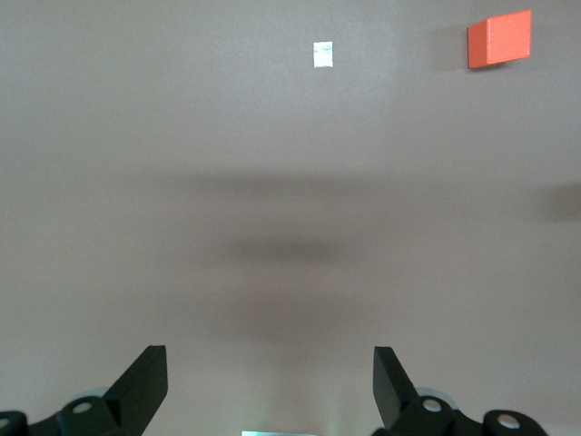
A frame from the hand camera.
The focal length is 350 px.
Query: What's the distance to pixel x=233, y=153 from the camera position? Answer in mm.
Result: The depth is 491 mm.
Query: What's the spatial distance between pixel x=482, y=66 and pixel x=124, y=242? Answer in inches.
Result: That's roughly 21.6 in.
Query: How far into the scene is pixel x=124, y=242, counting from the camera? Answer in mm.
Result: Pixel x=124, y=242 sits about 534 mm away.
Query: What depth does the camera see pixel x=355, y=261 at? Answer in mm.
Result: It's roughly 539 mm from the lens.
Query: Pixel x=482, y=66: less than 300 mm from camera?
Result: no
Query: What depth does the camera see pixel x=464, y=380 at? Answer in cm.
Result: It's roughly 60.6 cm from the lens.
